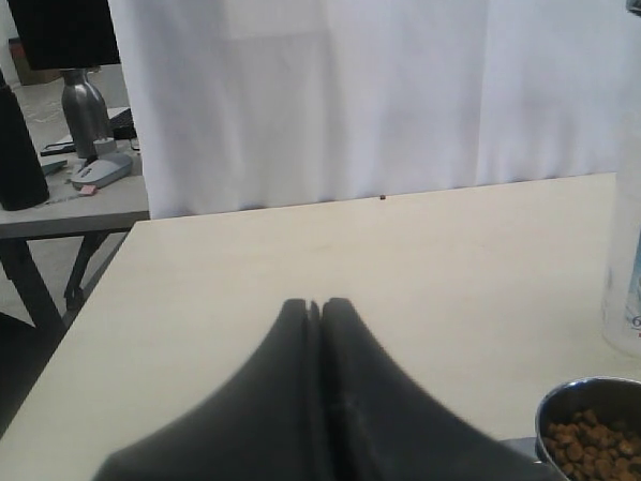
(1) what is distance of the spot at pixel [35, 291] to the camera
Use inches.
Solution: 37.0 inches, roughly.
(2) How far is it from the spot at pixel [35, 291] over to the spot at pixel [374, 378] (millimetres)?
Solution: They're about 997 millimetres apart.
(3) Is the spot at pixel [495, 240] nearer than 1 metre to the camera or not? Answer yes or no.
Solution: yes
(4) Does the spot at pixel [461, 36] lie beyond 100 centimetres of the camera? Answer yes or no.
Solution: no
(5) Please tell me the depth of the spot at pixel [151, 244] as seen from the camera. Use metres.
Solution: Around 0.636 metres.
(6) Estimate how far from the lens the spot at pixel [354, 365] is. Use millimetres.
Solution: Looks like 88 millimetres.
